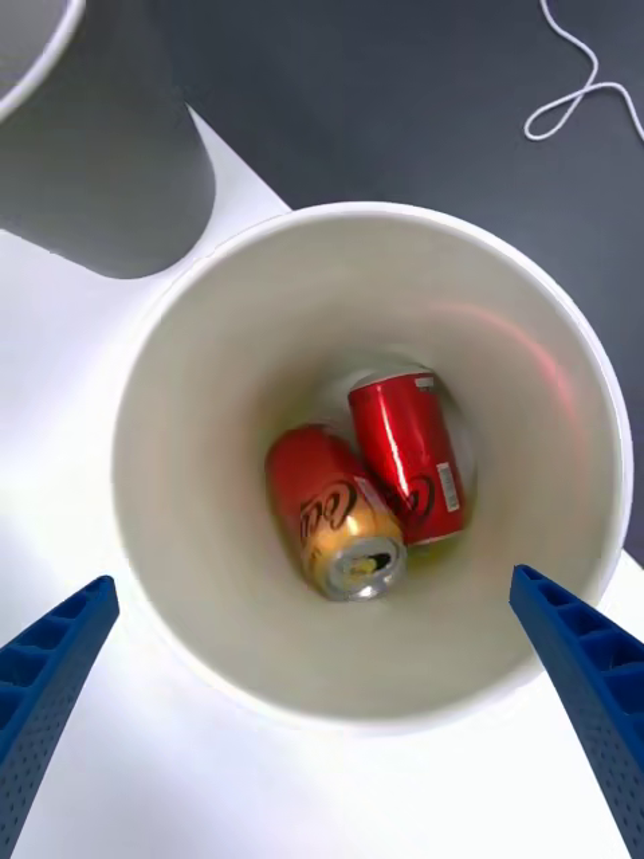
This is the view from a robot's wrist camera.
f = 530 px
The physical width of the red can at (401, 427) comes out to 2 inches.
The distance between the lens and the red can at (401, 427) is 14 inches.
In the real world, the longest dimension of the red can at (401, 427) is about 5 inches.
